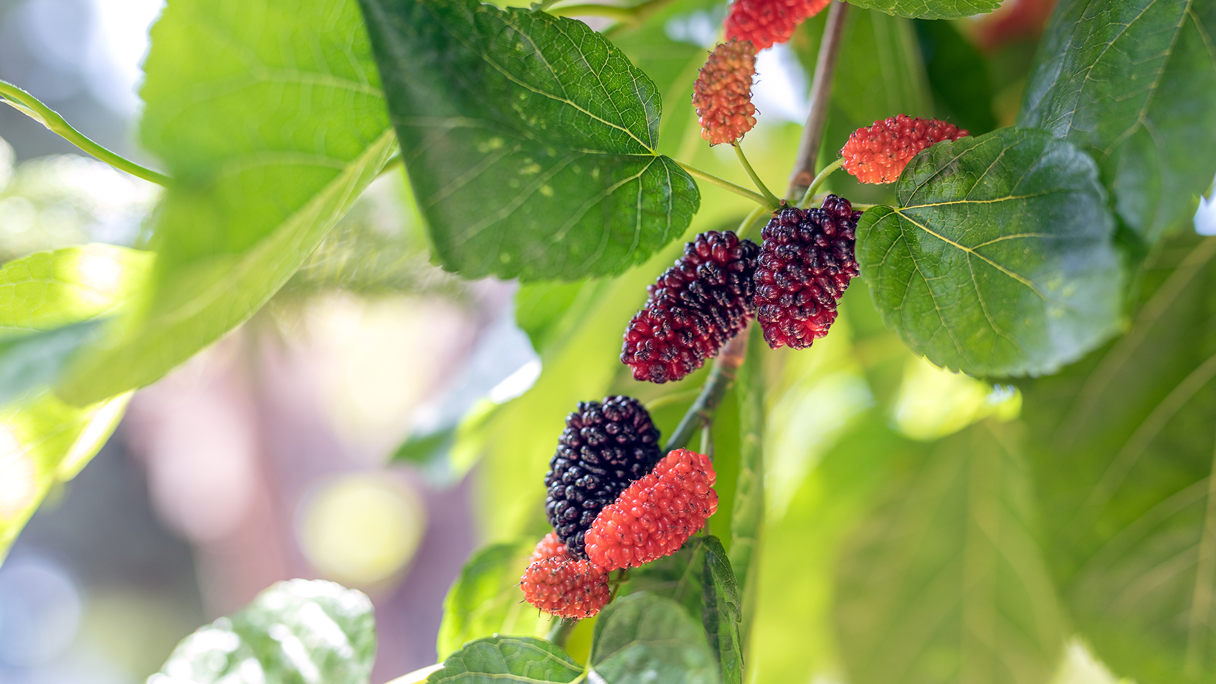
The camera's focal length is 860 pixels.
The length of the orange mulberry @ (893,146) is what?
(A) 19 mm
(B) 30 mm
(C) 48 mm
(A)
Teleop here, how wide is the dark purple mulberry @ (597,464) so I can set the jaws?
14 mm.
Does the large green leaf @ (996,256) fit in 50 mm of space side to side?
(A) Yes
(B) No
(A)
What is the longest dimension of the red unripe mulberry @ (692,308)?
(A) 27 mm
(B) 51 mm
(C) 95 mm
(A)
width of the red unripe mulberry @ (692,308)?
14 mm.
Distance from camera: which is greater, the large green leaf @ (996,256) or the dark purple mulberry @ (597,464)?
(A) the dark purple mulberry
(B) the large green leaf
(A)
